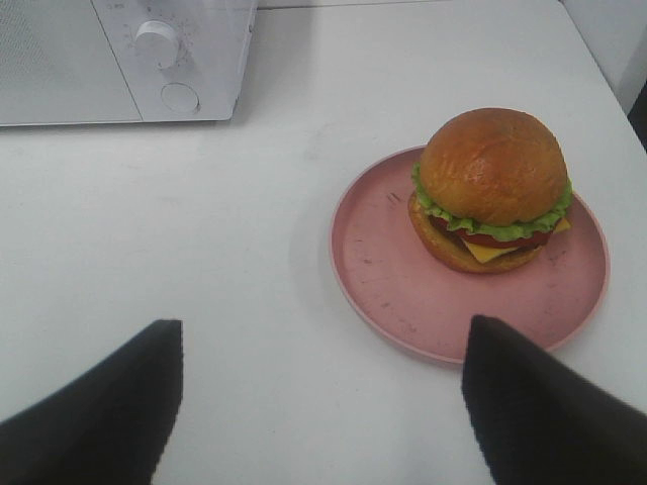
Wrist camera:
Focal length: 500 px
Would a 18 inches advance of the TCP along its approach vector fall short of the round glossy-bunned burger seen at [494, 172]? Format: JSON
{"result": false}
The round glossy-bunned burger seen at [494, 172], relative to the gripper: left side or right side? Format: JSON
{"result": "right"}
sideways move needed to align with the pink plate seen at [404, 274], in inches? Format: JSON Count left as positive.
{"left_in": -2.7}
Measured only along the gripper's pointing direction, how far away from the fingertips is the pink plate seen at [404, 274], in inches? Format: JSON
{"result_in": 10.0}
